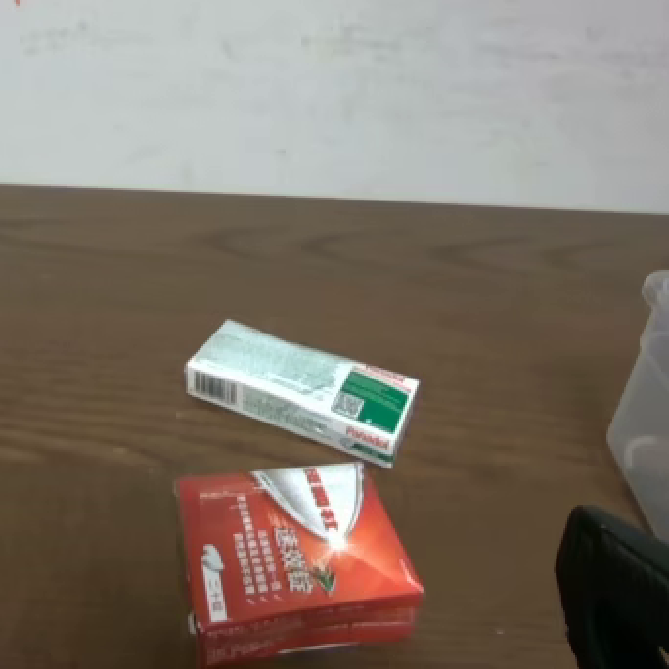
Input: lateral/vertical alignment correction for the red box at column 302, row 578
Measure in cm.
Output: 2.2 right, then 11.7 down
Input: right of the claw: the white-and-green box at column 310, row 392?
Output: Yes.
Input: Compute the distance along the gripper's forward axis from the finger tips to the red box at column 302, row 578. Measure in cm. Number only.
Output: 9.7
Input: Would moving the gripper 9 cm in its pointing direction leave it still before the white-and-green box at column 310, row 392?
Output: Yes.
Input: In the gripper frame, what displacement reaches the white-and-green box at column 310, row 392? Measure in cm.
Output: 3.5 right, then 10.9 down, then 21.0 forward
